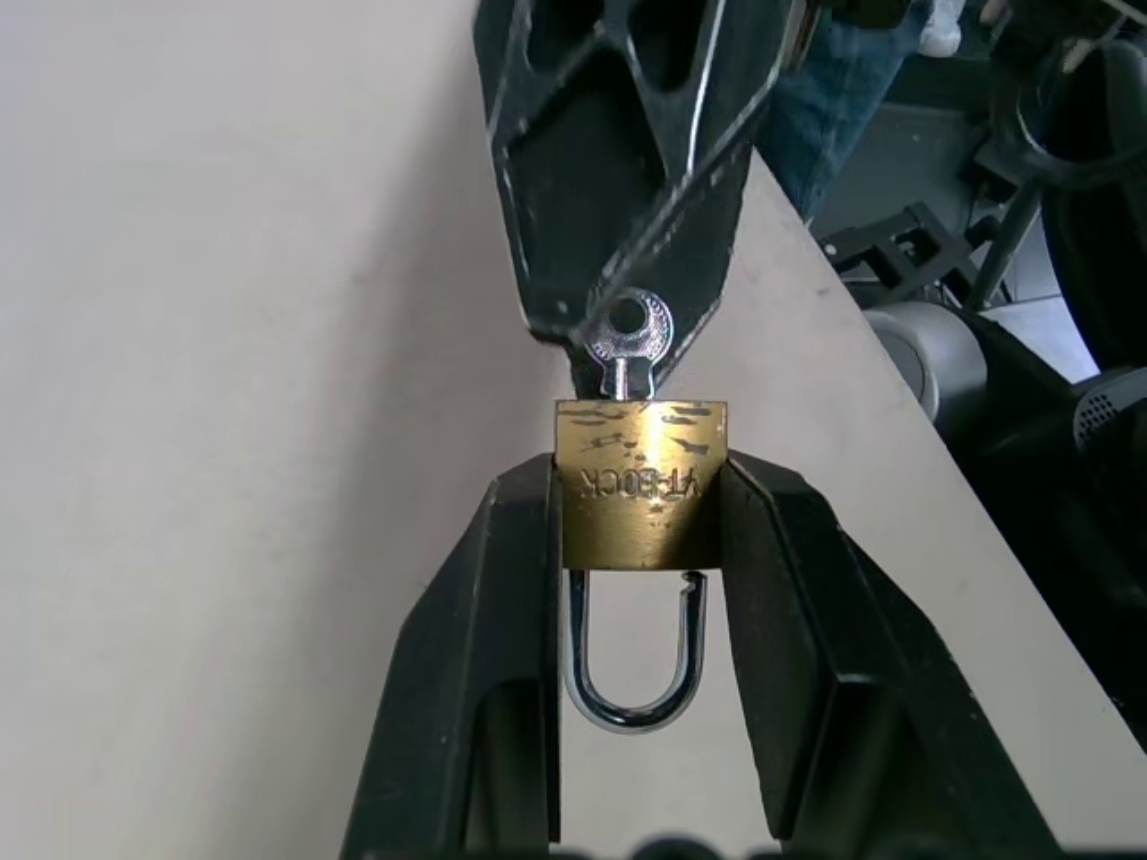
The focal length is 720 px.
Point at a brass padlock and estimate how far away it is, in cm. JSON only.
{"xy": [638, 461], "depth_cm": 9.3}
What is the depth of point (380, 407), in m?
0.195
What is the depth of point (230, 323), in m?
0.201
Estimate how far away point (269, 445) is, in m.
0.186
